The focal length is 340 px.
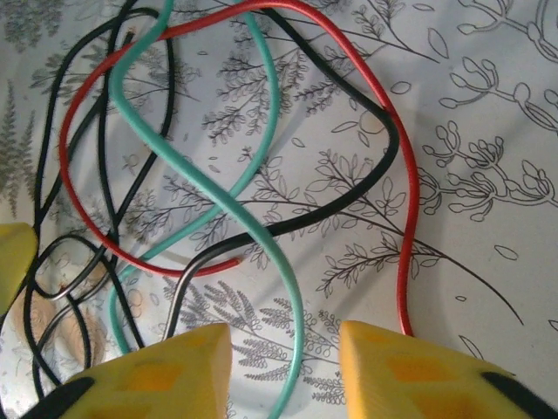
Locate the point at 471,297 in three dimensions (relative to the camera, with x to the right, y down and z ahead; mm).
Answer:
(60, 28, 107)

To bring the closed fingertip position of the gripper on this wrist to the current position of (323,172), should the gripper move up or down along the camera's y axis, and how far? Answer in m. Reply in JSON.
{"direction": "up", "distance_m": 0.049}

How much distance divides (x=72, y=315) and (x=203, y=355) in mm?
141

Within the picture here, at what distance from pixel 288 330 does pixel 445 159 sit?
3.27 inches

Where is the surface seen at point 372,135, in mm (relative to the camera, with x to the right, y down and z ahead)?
(31, -25, 117)

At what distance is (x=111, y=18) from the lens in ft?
0.527

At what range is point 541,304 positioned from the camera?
0.100 metres

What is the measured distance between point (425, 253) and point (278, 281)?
5.4cm

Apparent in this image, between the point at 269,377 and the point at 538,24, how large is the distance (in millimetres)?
149

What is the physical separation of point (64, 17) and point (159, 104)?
0.263ft

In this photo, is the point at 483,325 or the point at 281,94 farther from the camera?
the point at 281,94

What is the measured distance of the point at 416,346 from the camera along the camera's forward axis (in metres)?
0.074

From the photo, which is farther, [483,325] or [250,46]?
[250,46]

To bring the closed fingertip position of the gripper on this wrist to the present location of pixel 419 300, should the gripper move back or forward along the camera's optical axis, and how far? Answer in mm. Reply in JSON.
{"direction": "forward", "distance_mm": 19}

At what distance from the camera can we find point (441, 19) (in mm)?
108

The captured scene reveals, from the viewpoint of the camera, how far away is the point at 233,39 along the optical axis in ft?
0.448

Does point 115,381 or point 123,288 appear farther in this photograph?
point 123,288

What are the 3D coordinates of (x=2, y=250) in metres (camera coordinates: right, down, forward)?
(-0.120, 0.018, 0.145)

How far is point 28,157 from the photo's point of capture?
18.6cm

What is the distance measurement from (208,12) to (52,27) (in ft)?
0.318

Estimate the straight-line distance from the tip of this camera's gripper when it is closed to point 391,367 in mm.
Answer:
33

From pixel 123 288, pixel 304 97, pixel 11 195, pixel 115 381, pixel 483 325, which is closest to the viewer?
pixel 115 381

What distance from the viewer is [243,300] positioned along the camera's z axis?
0.451 feet

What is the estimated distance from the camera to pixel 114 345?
0.540 feet

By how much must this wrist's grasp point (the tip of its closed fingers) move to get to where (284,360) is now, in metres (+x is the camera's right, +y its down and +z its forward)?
(0.000, 0.023, 0.038)

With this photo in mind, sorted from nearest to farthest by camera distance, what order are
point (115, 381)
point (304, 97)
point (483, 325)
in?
1. point (115, 381)
2. point (483, 325)
3. point (304, 97)

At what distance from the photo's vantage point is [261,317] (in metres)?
0.135
